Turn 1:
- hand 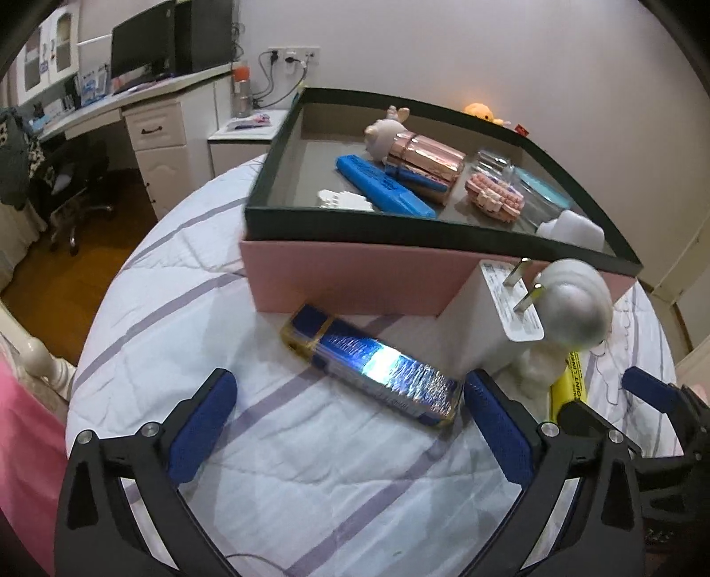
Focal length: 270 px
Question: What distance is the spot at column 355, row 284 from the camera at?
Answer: roughly 11.4 centimeters

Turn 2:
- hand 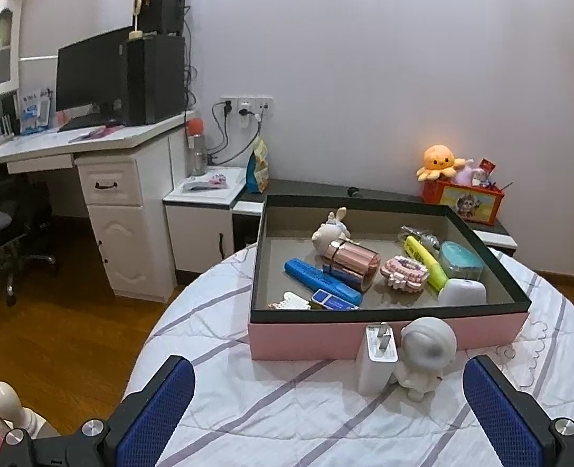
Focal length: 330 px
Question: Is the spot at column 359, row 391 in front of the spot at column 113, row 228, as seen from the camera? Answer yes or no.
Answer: yes

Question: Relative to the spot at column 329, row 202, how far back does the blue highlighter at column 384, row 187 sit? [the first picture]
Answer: roughly 3.8 centimeters

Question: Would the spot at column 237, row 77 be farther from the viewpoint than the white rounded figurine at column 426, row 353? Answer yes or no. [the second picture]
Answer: yes

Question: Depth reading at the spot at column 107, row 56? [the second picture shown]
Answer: roughly 119.9 centimeters

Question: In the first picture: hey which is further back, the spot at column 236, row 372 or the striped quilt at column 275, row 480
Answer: the spot at column 236, row 372

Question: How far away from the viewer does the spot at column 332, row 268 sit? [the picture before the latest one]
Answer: roughly 10.6 centimeters

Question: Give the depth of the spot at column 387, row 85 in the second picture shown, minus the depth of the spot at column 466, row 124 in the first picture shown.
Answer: 100.4 centimeters

